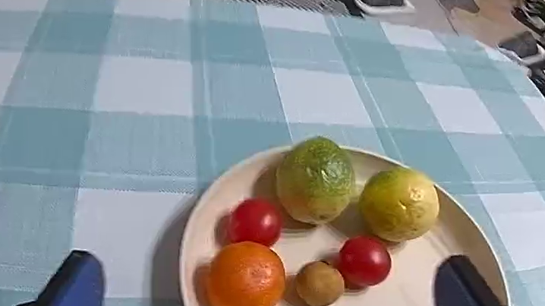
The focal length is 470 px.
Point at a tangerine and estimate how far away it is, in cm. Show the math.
Pixel: (244, 285)
Edge pixels: (206, 280), (285, 280)
Apparent span = 285 - 206 = 79 px
Real span ≈ 3.9 cm
Distance from the camera = focal length × real span / apparent span = 470 × 3.9 / 79 = 23.2 cm
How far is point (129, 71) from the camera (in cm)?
37.5
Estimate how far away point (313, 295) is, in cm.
23.7
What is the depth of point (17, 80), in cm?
33.8
